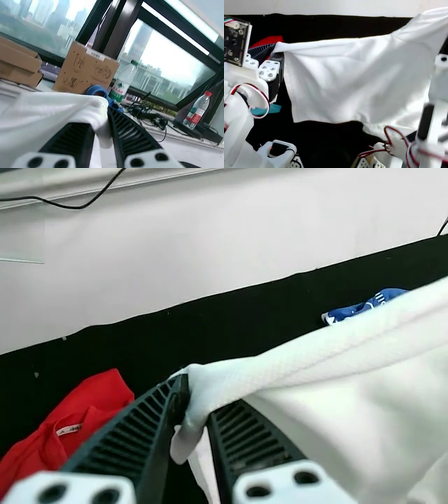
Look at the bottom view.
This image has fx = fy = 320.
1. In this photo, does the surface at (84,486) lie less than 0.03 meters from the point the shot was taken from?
no
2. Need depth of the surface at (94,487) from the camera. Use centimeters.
Maybe 7 centimeters.
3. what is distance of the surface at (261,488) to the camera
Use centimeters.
Maybe 7 centimeters.
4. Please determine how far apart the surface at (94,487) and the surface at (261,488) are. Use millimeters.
roughly 38 millimeters
